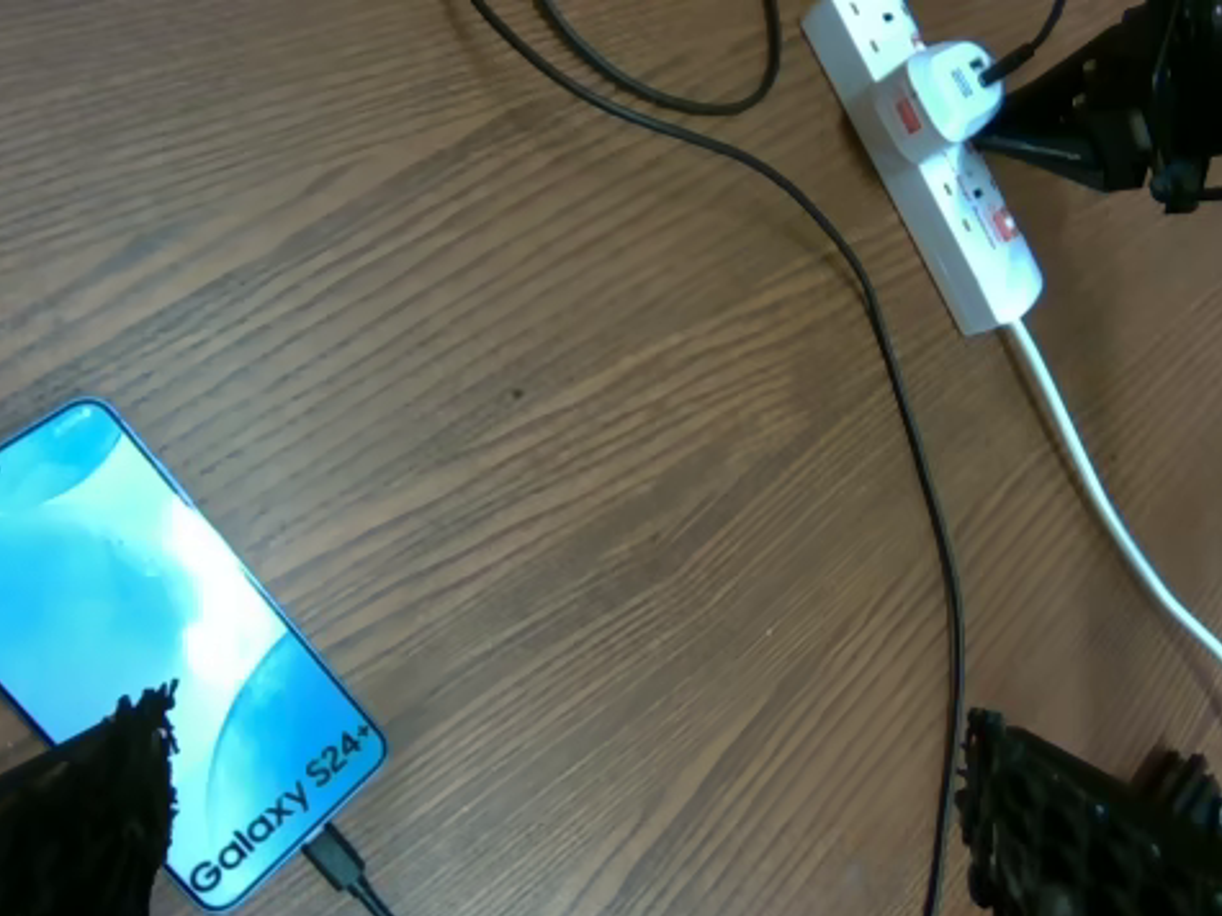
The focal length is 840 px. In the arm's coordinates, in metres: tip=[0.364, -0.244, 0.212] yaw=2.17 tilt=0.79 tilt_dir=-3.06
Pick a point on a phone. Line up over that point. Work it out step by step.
Phone: pixel (63, 562)
Spot straight below the gripper: (288, 676)
Error right in the picture ≈ -0.070 m
Error up in the picture ≈ 0.034 m
Picture right, in the arm's axes = (cos(yaw), sin(yaw)) = (cos(2.17), sin(2.17)) = (-0.564, 0.826)
Picture up, in the arm's axes = (-sin(yaw), cos(yaw)) = (-0.826, -0.564)
Move = error right · picture right + error up · picture up = -0.070 · (-0.564, 0.826) + 0.034 · (-0.826, -0.564) = (0.011, -0.077) m
Target = tip + move = (0.364, -0.244) + (0.011, -0.077) = (0.375, -0.321) m
Distance to move = √(0.011² + (-0.077)²) = 0.078 m
Lined up before the move (within 0.02 m)? 0.078 ≥ 0.02, so no
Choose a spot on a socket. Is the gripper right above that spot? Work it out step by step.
Socket: pixel (994, 297)
Spot straight below the gripper: (288, 676)
Error right in the picture ≈ 0.354 m
Error up in the picture ≈ 0.200 m
Picture right, in the arm's axes = (cos(yaw), sin(yaw)) = (cos(2.17), sin(2.17)) = (-0.564, 0.826)
Picture up, in the arm's axes = (-sin(yaw), cos(yaw)) = (-0.826, -0.564)
Move = error right · picture right + error up · picture up = 0.354 · (-0.564, 0.826) + 0.200 · (-0.826, -0.564) = (-0.365, 0.180) m
Target = tip + move = (0.364, -0.244) + (-0.365, 0.180) = (-0.001, -0.064) m
Distance to move = √((-0.365)² + 0.180²) = 0.407 m
Lined up (within 0.02 m)? 0.407 ≥ 0.02, so no
